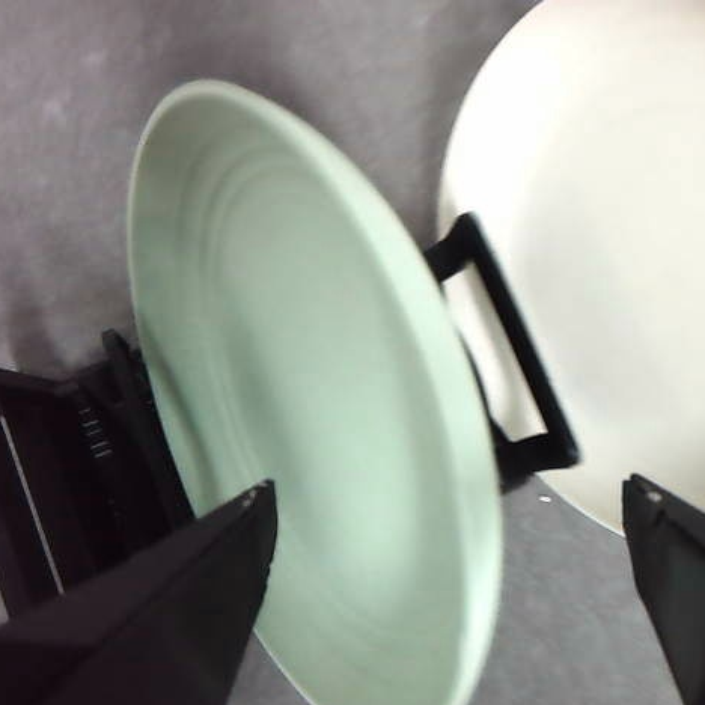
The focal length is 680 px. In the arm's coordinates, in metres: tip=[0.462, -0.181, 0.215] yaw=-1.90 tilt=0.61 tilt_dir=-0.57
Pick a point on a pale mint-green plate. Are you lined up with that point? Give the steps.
Pale mint-green plate: at (308, 360)
Spot straight below the gripper: (444, 527)
Error right in the picture ≈ -0.033 m
Error up in the picture ≈ 0.052 m
Picture right, in the arm's axes = (cos(yaw), sin(yaw)) = (cos(-1.90), sin(-1.90)) = (-0.323, -0.946)
Picture up, in the arm's axes = (-sin(yaw), cos(yaw)) = (0.946, -0.323)
Move = error right · picture right + error up · picture up = -0.033 · (-0.323, -0.946) + 0.052 · (0.946, -0.323) = (0.060, 0.014) m
New position = tip + move = (0.462, -0.181) + (0.060, 0.014) = (0.522, -0.167) m
Length of the move = √(0.060² + 0.014²) = 0.062 m
Lined up (within 0.02 m)? 0.062 ≥ 0.02, so no
